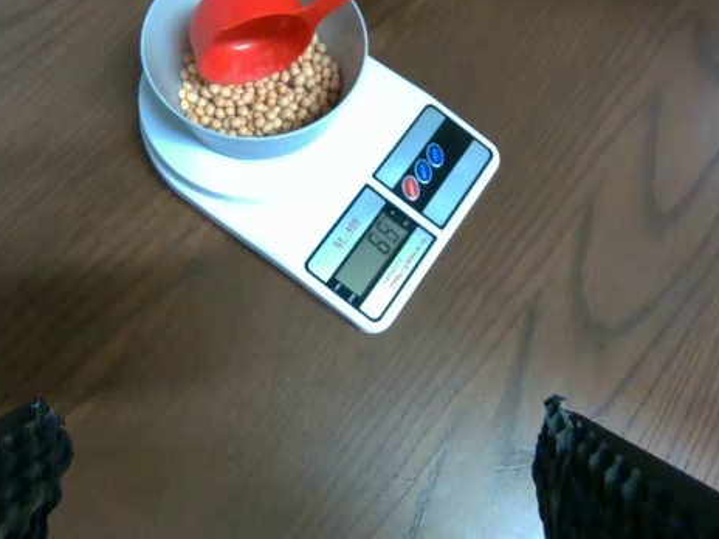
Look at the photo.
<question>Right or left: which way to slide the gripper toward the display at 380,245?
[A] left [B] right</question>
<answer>[B]</answer>
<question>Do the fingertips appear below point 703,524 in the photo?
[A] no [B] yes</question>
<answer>[A]</answer>
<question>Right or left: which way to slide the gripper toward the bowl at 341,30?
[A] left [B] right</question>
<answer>[B]</answer>
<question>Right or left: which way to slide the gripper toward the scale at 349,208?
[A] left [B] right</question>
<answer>[B]</answer>
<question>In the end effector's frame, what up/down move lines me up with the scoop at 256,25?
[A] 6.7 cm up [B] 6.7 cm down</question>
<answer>[A]</answer>
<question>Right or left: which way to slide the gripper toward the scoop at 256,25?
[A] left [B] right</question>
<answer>[A]</answer>
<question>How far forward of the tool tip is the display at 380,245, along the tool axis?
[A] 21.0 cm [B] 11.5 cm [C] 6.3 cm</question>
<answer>[A]</answer>
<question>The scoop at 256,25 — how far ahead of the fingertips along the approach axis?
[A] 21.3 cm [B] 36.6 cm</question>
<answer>[A]</answer>
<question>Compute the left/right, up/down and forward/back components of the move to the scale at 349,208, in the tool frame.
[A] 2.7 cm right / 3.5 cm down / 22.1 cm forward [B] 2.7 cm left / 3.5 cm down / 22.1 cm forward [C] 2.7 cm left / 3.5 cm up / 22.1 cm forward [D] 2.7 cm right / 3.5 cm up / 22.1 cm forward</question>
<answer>[A]</answer>
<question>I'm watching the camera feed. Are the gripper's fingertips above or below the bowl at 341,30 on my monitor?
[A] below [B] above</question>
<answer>[A]</answer>
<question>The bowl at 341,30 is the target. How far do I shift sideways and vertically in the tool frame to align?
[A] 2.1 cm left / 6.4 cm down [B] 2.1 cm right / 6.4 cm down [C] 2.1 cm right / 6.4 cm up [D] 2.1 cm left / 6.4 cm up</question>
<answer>[C]</answer>
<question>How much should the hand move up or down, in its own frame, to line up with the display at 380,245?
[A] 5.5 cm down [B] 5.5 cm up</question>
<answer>[A]</answer>
